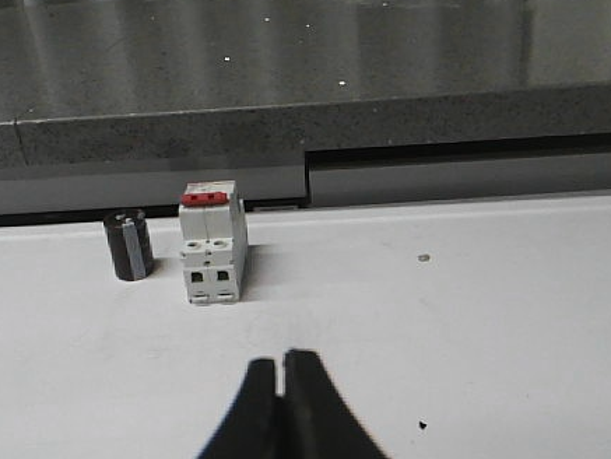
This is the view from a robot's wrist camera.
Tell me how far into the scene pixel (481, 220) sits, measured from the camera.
That's 21.2 in.
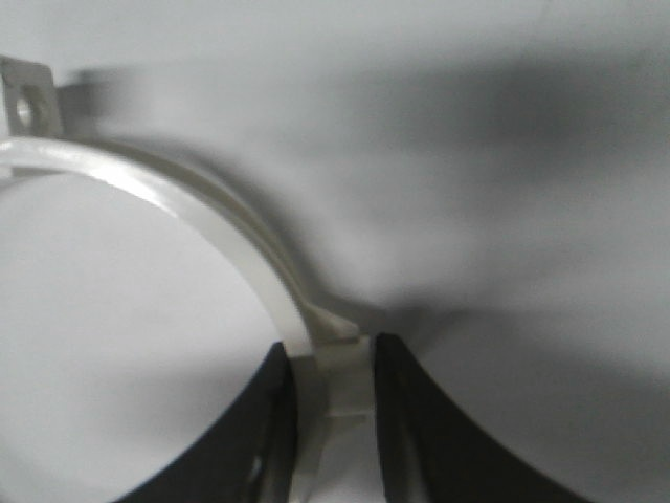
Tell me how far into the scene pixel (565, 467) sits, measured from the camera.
That's 5.1 in.
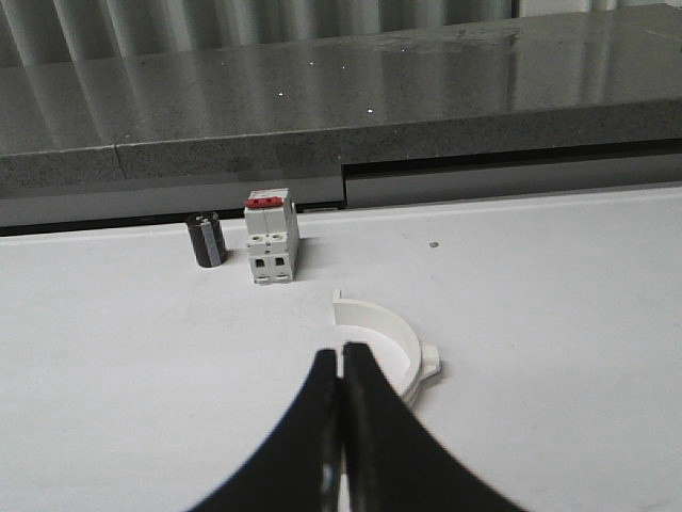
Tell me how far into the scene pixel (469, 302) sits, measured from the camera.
That's 16.1 in.
